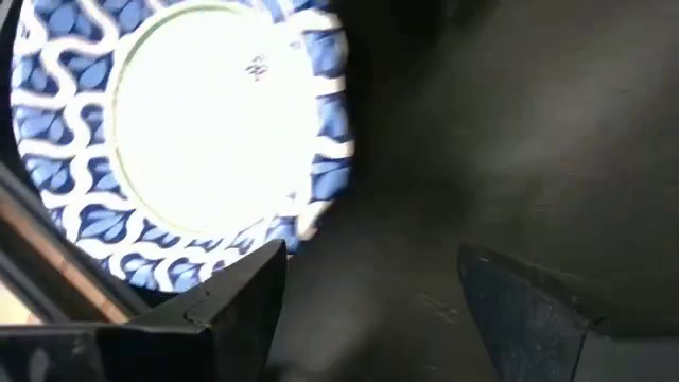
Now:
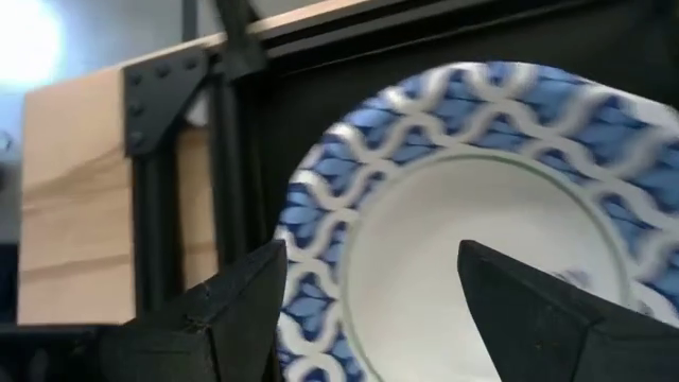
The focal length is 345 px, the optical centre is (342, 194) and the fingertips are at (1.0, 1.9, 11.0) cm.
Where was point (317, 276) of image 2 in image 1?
[101, 203]
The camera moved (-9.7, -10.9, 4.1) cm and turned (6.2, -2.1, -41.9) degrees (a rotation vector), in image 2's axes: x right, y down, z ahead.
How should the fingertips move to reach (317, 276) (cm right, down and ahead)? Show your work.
Same point in image 1: (101, 203)
Lens distortion: small
With the camera's turn undone = (101, 203) rotated by (-6.2, 2.1, 41.9) degrees = (163, 84)
Shift in y = 84 - 276 = -192 px
Pixels from centre = 84 - 194 = -110 px
Depth = (focal length * move down - pixels from centre * move ahead) / shift = (345 * (-10.9) - (-110) * 4.1) / (-192) = (-3760.5 - (-451)) / (-192) = -3309.5 / (-192) = 17.2 cm
Right of the camera = (x - centre x) * depth / focal length = (317 - 342) * 17.2 / 345 = -1.2 cm
Down from the camera = (y - centre y) * depth / focal length = (276 - 194) * 17.2 / 345 = 4.1 cm
Offset = (right, down, depth) - fingertips = (-1.2, 4.1, 17.2) - (1.0, 1.9, 11.0) = (-2.2, 2.2, 6.2) cm
Between the fingers? no
